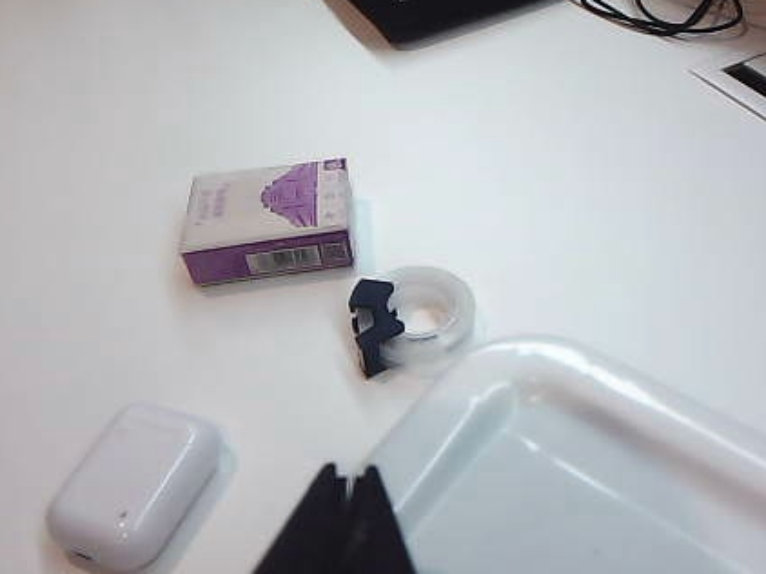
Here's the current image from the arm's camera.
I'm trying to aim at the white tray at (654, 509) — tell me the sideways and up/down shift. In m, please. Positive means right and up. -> +0.079, -0.148
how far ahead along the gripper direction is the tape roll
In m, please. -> 0.199
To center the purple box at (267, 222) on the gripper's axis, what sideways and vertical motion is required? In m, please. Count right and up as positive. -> -0.067, -0.124
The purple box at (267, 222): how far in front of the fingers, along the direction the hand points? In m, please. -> 0.236
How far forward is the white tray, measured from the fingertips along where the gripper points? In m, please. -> 0.112
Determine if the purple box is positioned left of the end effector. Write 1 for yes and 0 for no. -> 1
